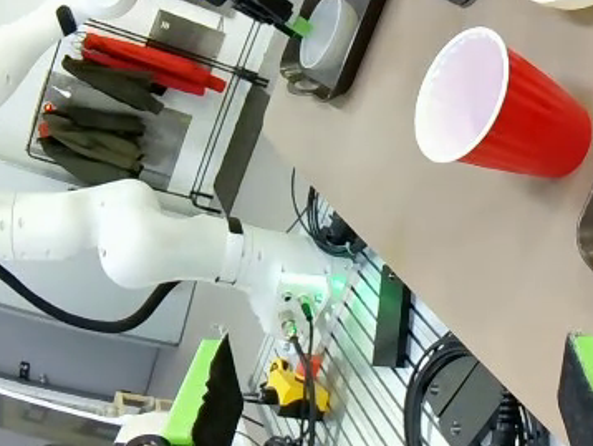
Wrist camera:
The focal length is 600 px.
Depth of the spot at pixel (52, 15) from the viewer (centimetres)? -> 76.1 centimetres
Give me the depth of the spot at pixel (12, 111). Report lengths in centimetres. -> 389.8 centimetres
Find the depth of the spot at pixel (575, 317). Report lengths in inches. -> 15.0 inches
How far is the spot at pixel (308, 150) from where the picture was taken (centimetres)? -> 87.8 centimetres
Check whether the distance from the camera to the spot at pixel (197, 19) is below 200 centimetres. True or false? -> False
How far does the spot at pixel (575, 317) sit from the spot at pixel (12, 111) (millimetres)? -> 4240 millimetres
